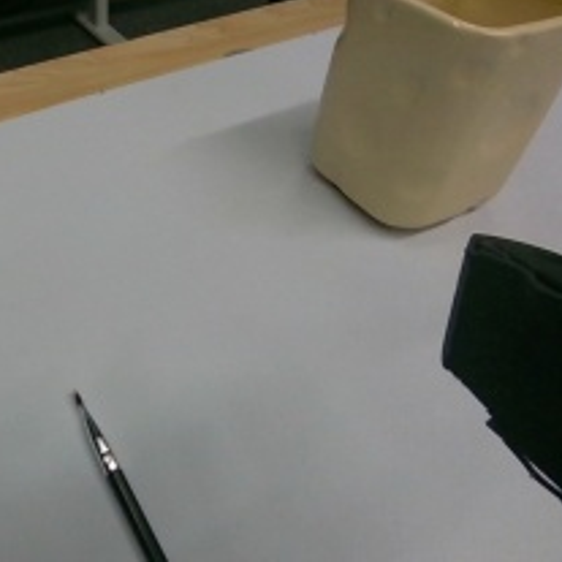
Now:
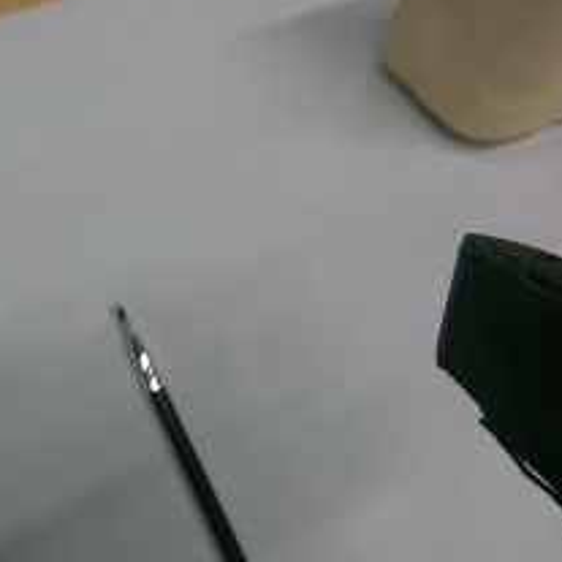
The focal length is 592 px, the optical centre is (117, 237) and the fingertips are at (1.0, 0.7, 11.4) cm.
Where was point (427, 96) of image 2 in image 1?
[352, 192]
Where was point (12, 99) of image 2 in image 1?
out of view
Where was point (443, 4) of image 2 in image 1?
[354, 113]
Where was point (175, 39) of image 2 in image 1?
[123, 149]
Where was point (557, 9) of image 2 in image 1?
[446, 112]
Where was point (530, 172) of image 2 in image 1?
[451, 254]
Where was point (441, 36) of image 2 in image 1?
[356, 139]
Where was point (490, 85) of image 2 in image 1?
[403, 180]
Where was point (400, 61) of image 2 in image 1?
[325, 162]
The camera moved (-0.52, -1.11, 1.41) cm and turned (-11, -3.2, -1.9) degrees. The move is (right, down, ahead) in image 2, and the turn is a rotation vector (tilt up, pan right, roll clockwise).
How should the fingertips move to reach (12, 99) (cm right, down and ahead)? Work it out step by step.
Same point in image 1: out of view, so can't triangulate
Estimated depth ≈ 29.6 cm
Right of the camera = (x - centre x) · depth / focal length = (12 - 117) · 29.6 / 592 = -5.2 cm
Down from the camera = (y - centre y) · depth / focal length = (99 - 237) · 29.6 / 592 = -6.9 cm
From the fingertips = (right, down, depth) - fingertips = (-5.2, -6.9, 29.6) - (1.0, 0.7, 11.4) = (-6.2, -7.6, 18.2) cm
Would closing now pinch that exact spot? no
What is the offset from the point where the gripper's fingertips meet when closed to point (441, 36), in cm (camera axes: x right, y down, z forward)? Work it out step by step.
Same point in image 1: (356, 139)
Lens distortion: small, but there's too little parallax to triangulate reliably
Estimated depth ≈ 25.9 cm
Right of the camera ≈ 14.3 cm
Down from the camera ≈ -8.9 cm
From the fingertips = (right, down, depth) - fingertips = (14.3, -8.9, 25.9) - (1.0, 0.7, 11.4) = (13.3, -9.6, 14.5) cm
Would closing now pinch that exact spot? no
